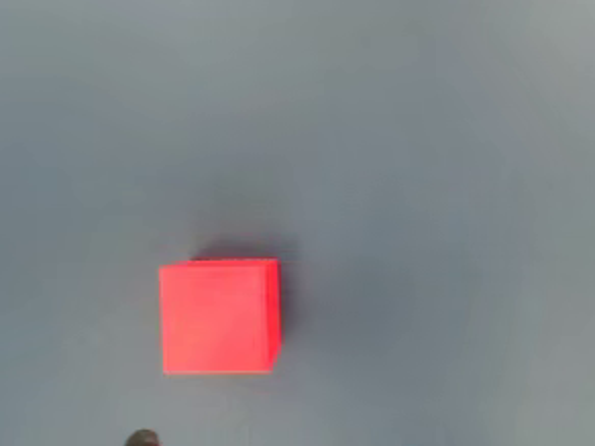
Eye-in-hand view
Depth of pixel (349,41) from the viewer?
18.1 centimeters
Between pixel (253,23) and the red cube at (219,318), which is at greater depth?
pixel (253,23)
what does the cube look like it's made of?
it looks like smooth plastic or painted wood, but it's hard to be sure.
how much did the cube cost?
can't tell from the photo
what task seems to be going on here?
maybe picking up the block
